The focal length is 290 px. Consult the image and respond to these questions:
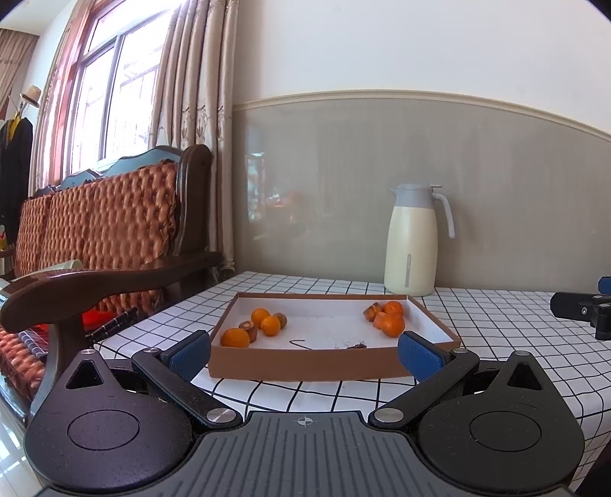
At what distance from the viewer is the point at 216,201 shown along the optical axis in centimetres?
86.0

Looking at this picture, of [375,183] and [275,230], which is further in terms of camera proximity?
[275,230]

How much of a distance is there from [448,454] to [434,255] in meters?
0.67

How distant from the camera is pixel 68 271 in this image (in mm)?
375

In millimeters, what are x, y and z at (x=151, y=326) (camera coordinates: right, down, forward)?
(-274, 112, 450)

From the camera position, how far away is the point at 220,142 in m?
0.82

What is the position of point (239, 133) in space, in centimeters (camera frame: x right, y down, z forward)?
(-21.8, -42.7, 85.7)

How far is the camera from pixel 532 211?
25.25 inches

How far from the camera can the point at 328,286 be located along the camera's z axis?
29.27 inches

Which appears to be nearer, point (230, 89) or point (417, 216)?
point (417, 216)

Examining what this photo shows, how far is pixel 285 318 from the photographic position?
47.9cm

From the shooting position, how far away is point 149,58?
104.8cm

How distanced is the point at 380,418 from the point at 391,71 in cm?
92.4

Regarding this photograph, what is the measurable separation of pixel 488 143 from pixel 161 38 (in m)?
1.57

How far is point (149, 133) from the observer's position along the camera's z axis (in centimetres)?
84.7

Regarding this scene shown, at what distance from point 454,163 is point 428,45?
1.336ft

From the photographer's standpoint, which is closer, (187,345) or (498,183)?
(187,345)
